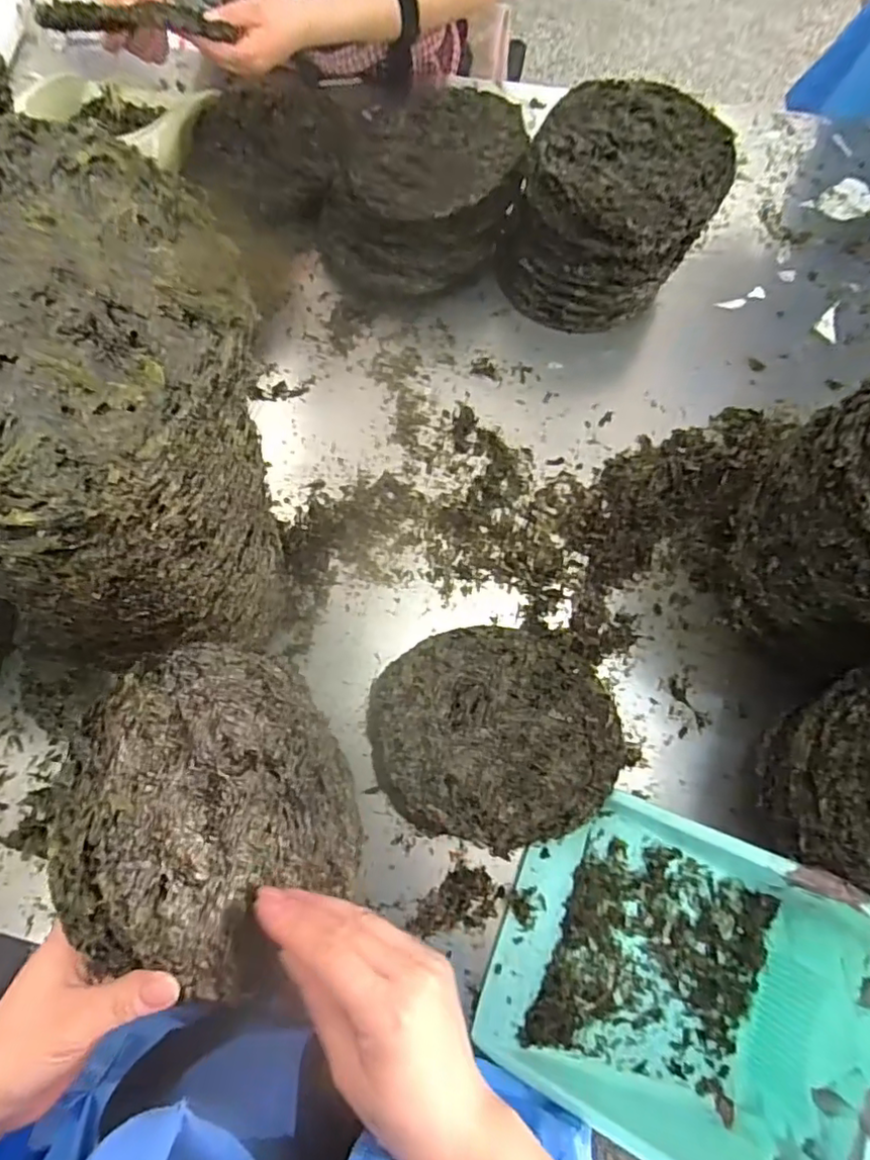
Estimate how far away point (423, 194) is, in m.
0.634
